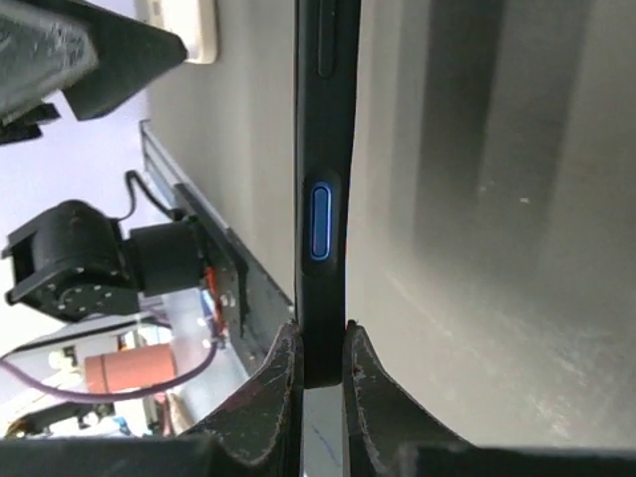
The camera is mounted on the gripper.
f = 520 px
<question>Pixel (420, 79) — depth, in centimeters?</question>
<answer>17.9cm</answer>
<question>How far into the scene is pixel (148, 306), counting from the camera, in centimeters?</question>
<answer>81.7cm</answer>
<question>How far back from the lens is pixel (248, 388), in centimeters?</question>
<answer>9.6cm</answer>
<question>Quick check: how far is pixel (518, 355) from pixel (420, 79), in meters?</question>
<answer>0.097m</answer>
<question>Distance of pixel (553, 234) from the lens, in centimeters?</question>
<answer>13.9cm</answer>
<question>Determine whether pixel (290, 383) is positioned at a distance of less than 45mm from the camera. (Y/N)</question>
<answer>N</answer>
